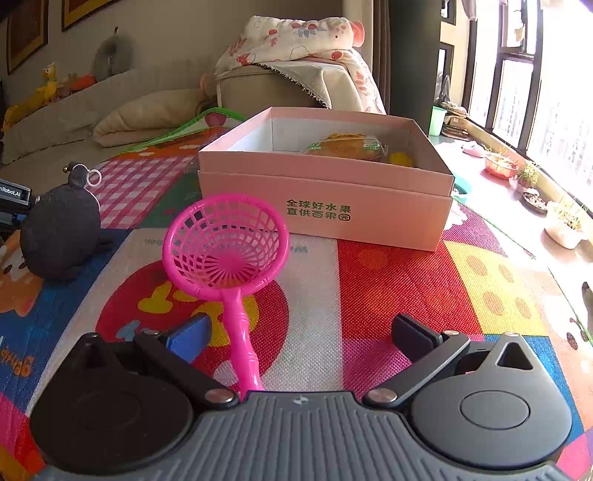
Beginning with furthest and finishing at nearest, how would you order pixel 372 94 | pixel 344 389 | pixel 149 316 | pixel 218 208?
pixel 372 94 → pixel 218 208 → pixel 149 316 → pixel 344 389

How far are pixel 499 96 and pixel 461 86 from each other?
754 mm

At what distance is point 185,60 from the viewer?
2.876 feet

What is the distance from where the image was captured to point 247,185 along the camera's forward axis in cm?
20.0

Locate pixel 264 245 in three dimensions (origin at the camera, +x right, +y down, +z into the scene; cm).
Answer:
(-2.5, -0.3, 19.2)

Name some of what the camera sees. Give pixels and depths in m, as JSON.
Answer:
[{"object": "pink strainer", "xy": [226, 244], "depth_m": 0.198}, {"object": "box", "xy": [326, 192], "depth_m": 0.192}]

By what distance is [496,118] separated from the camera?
216.9 cm

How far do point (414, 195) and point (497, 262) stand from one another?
120 millimetres

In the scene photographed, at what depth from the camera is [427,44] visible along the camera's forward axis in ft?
2.339

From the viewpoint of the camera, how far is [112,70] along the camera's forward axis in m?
0.962

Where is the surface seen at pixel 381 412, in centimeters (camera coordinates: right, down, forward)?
(1.7, 3.4, 4.8)

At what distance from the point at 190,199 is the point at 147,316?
0.152 meters

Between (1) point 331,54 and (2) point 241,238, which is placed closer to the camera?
(2) point 241,238

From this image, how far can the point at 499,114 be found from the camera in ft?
6.925

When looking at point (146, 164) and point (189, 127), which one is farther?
point (189, 127)

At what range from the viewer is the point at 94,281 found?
0.177 meters

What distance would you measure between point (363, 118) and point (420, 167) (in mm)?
113

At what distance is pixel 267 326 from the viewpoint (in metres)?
0.153
